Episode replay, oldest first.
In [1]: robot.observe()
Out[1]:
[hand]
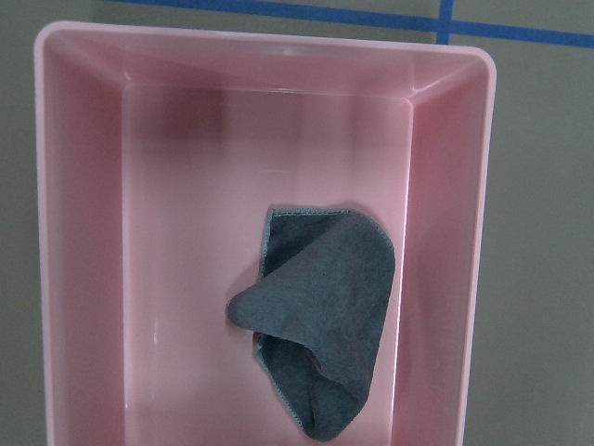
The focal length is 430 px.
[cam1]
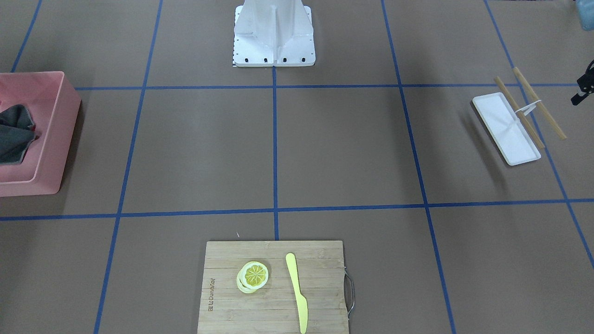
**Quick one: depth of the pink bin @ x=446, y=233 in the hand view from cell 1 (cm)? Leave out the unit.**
28.8

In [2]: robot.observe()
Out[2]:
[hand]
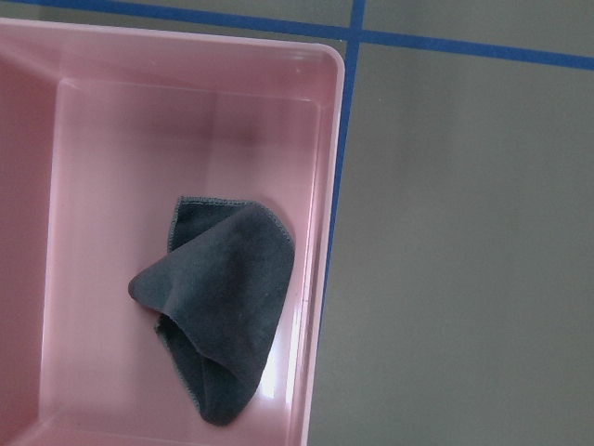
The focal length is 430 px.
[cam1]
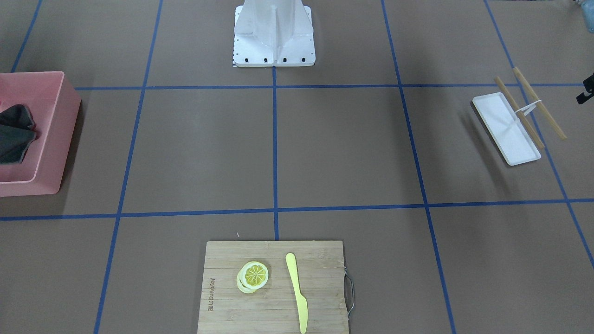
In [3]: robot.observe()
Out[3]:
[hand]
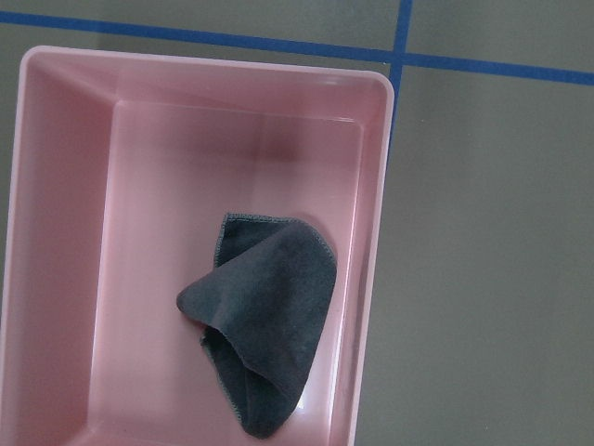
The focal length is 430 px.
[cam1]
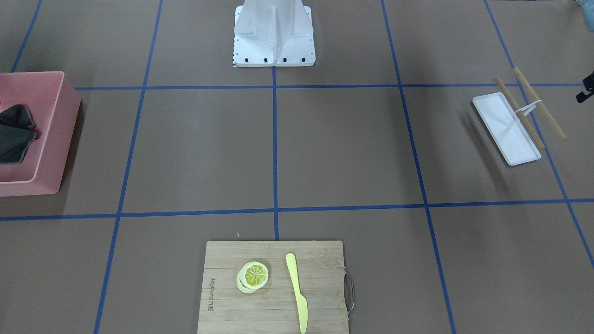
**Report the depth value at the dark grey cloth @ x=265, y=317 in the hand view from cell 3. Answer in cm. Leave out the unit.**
33.3

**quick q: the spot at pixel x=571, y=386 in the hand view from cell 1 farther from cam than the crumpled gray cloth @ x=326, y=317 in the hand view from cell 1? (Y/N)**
Y

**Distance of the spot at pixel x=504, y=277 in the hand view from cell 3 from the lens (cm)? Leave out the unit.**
36.2

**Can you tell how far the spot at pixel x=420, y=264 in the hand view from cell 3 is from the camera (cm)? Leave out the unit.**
36.8

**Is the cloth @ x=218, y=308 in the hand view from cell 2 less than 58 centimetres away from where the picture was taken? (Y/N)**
Y

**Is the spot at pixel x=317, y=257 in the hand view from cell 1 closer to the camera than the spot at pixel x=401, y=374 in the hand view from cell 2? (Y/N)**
Y

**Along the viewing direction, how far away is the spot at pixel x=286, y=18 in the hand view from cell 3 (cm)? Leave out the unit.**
36.8

